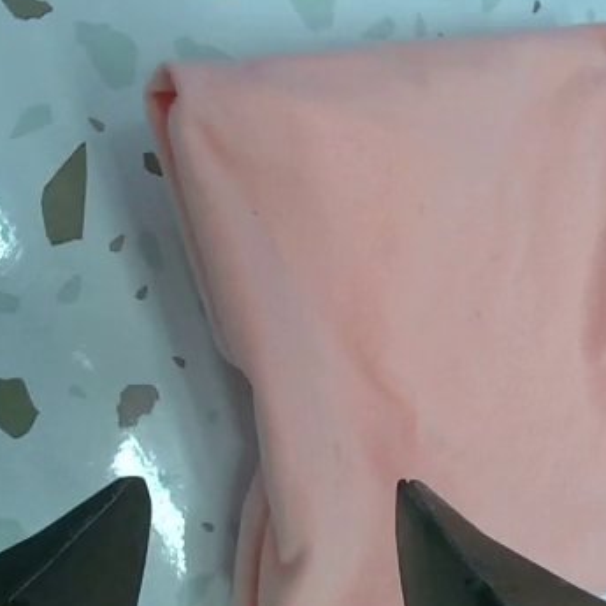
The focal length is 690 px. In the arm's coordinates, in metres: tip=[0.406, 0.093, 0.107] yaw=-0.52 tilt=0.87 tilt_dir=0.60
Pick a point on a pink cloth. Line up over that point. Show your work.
Pink cloth: pixel (415, 218)
Where the gripper would land: (149, 433)
Offset right in the image ≈ 0.081 m
Offset up in the image ≈ 0.073 m
Image right, in the arm's axes = (cos(yaw), sin(yaw)) = (cos(-0.52), sin(-0.52)) = (0.868, -0.497)
Image up, in the arm's axes = (-sin(yaw), cos(yaw)) = (0.497, 0.868)
Move = offset right × image right + offset up × image up = 0.081 × (0.868, -0.497) + 0.073 × (0.497, 0.868) = (0.107, 0.023) m
Target = tip + move = (0.406, 0.093) + (0.107, 0.023) = (0.513, 0.116) m
Length of the move = √(0.107² + 0.023²) = 0.109 m
Lined up already (within 0.02 m)? 0.109 ≥ 0.02, so no
